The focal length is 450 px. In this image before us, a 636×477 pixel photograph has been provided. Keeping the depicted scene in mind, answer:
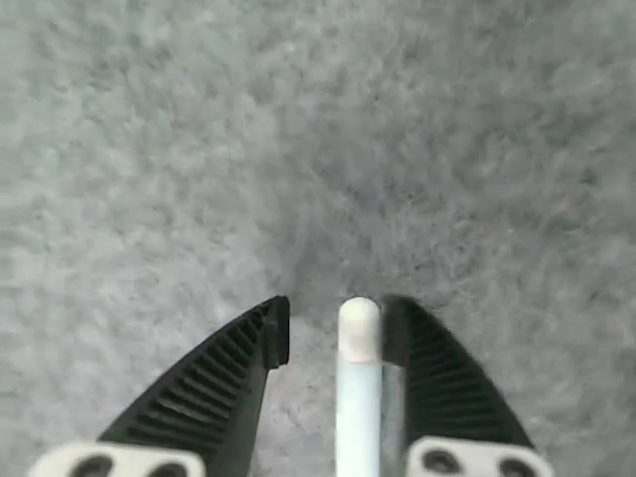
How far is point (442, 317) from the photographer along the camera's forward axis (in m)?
0.125

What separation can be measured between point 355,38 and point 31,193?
98 millimetres

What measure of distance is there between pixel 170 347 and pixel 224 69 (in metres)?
0.079

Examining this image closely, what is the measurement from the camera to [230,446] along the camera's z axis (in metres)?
0.083

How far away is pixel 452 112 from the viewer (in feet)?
0.381

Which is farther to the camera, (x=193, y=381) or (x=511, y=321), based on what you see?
(x=511, y=321)

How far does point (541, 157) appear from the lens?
117 millimetres

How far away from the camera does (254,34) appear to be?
0.382 feet

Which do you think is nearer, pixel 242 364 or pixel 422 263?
pixel 242 364

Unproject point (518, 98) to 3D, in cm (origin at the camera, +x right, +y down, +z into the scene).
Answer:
(4.9, -3.6, 11.5)

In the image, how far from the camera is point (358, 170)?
120 mm

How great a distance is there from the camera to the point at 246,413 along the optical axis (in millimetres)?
94

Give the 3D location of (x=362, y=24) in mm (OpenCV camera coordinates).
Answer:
(9, -55, 114)

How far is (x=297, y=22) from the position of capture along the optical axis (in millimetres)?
115

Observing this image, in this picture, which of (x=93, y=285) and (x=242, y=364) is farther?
(x=93, y=285)

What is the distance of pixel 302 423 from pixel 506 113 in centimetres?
10.3

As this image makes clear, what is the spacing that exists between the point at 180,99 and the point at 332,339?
0.255 feet

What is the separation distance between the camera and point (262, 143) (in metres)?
0.120

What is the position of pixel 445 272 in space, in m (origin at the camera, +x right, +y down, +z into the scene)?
(0.032, 0.009, 0.123)

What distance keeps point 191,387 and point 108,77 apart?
8.4cm

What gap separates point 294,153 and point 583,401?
10.7cm
